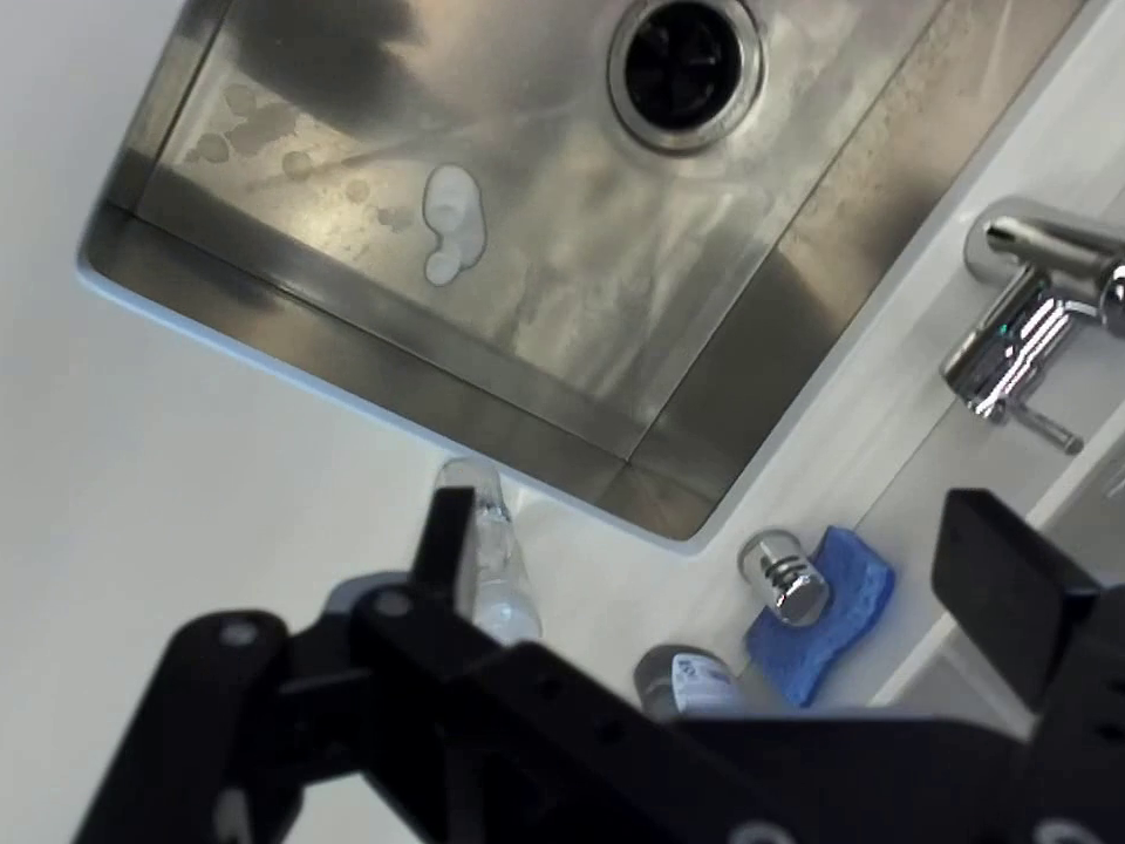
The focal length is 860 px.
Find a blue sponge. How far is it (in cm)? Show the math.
Pixel: (796, 652)
Endpoints: (768, 680), (872, 550)
Size in the image = √((872 − 768)² + (680 − 550)²) = 166 px
Real size ≈ 11.1 cm
Distance from the camera = focal length × real size ÷ size in the image = 860 × 11.1 ÷ 166 = 57.5 cm
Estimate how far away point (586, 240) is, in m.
0.651
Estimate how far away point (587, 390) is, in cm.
70.2
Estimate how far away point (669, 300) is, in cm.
68.3
